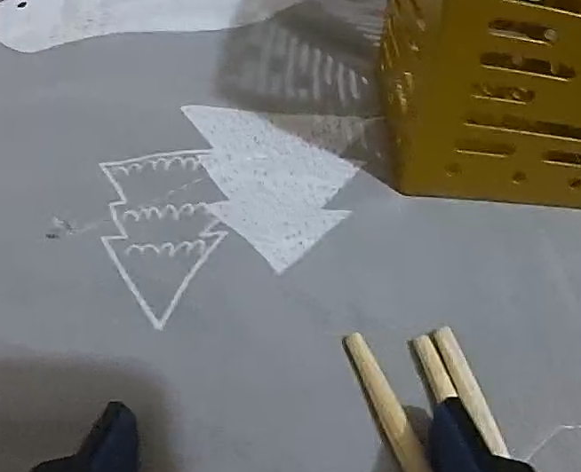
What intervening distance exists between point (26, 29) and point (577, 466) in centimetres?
27.7

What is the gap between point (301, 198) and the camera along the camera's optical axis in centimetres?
16.8

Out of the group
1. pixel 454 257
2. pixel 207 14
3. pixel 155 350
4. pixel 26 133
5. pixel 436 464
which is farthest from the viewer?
pixel 207 14

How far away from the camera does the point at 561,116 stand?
5.86 inches

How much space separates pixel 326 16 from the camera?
9.13 inches

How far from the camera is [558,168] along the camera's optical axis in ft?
0.537

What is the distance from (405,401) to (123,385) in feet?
0.225

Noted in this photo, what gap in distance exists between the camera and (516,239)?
16.4cm

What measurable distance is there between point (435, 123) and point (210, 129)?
3.02 inches

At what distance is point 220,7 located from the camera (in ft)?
0.784

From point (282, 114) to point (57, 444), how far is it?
5.26 inches

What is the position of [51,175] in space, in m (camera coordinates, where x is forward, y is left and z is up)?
(0.169, 0.079, 0.021)

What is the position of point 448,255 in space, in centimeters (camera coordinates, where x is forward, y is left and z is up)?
(15.8, -4.7, -0.6)

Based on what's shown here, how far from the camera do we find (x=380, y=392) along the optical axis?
12.8 cm

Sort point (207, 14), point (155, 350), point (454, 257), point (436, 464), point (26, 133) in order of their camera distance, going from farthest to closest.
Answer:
point (207, 14) → point (26, 133) → point (454, 257) → point (155, 350) → point (436, 464)

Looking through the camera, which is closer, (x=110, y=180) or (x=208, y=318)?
(x=208, y=318)

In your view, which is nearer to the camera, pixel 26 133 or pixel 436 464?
pixel 436 464

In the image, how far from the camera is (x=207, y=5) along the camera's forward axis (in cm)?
24.1

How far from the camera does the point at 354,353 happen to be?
0.441 ft

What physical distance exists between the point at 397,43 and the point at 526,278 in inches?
3.50

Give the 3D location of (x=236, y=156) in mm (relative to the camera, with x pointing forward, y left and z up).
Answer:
(179, 17, 26)

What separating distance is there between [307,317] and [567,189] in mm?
102

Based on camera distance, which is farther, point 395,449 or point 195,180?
point 195,180
